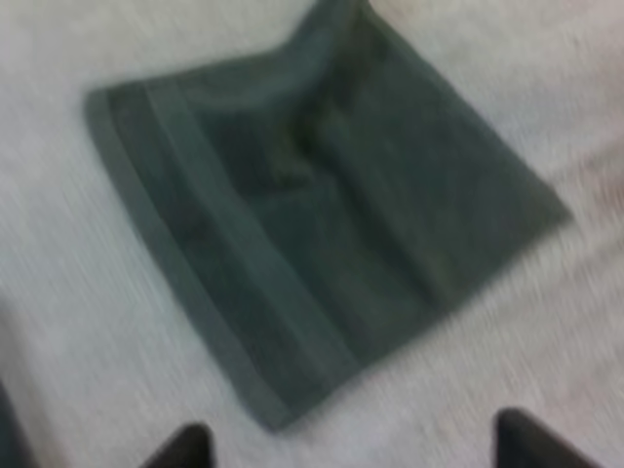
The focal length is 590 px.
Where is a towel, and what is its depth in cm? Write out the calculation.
Position in the image: (322, 206)
Edge pixels: (235, 60), (422, 330)
Size in pixels = √((422 - 235)² + (330 - 60)²) = 328 px
Physical size ≈ 22.7 cm
Depth = focal length × physical size / size in pixels = 590 × 22.7 / 328 = 40.8 cm
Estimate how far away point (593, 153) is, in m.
0.448
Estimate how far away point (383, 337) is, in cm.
35.9
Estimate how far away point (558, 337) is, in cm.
38.2
